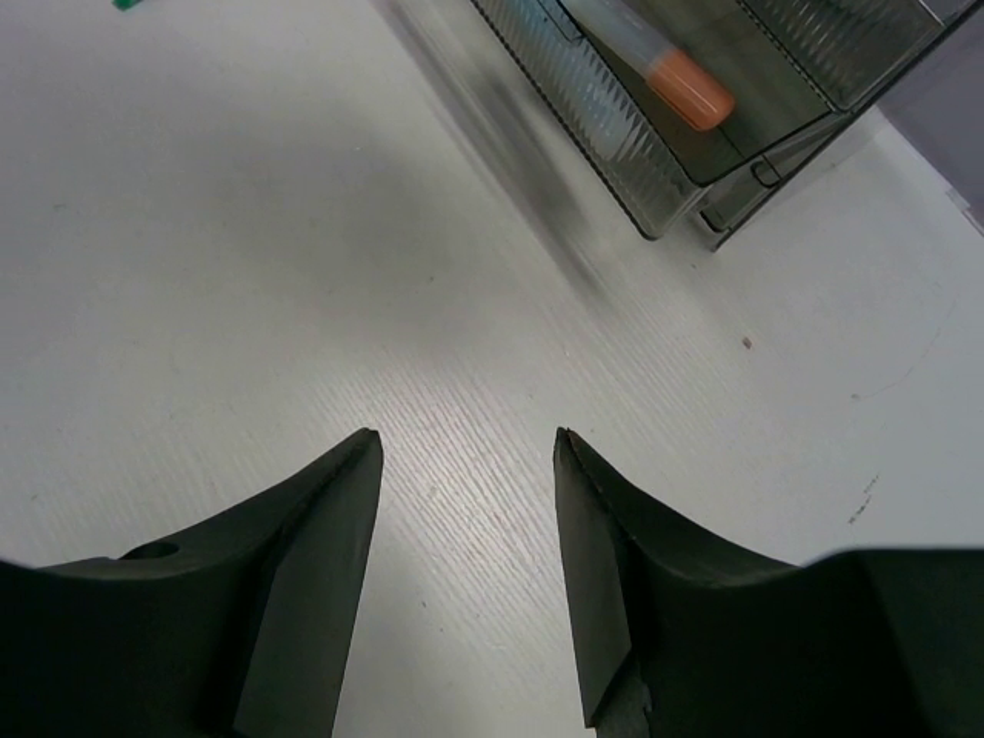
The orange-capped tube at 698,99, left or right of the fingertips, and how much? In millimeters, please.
right: 110
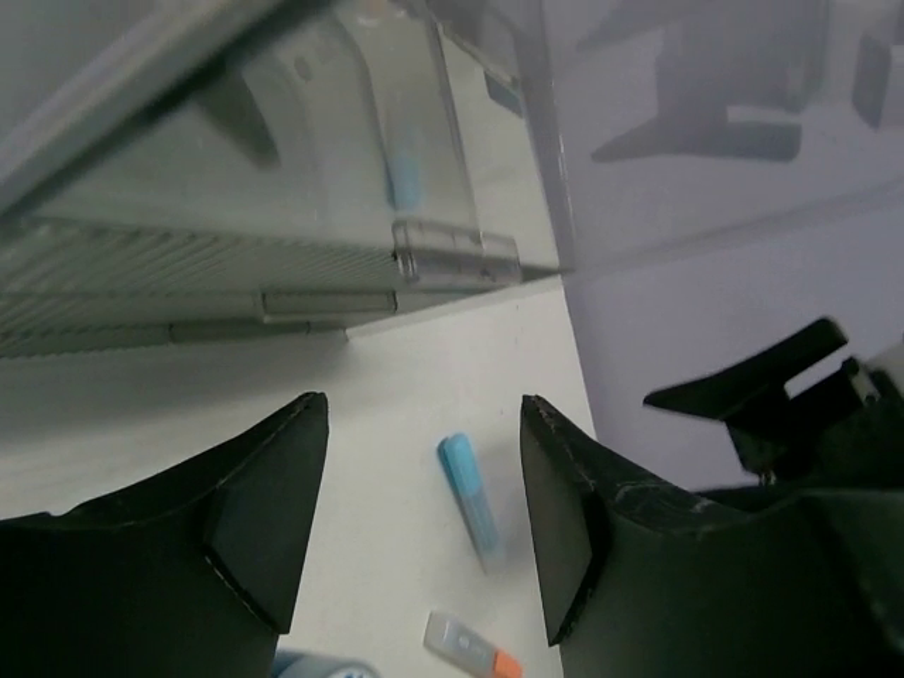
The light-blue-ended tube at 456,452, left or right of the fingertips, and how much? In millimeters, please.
right: 16
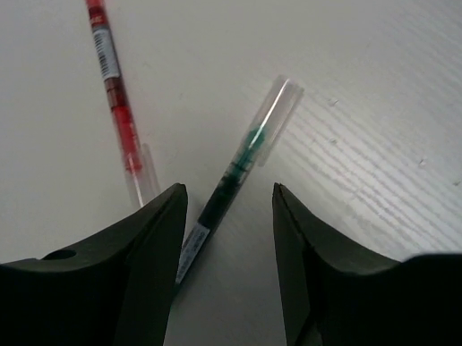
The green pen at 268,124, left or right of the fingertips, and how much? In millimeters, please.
right: 18
